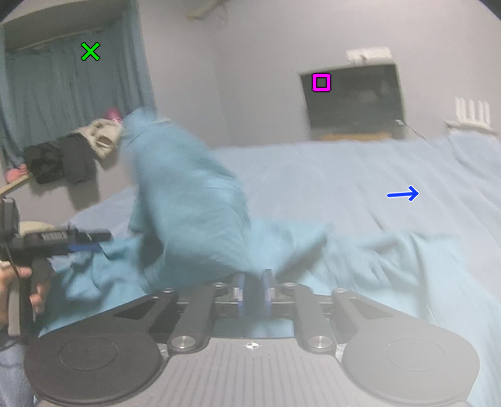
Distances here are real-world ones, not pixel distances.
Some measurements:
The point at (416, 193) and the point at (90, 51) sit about 2.70 m from each other.
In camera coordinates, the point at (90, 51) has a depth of 1.42 m.
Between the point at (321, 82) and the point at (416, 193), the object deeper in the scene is the point at (321, 82).
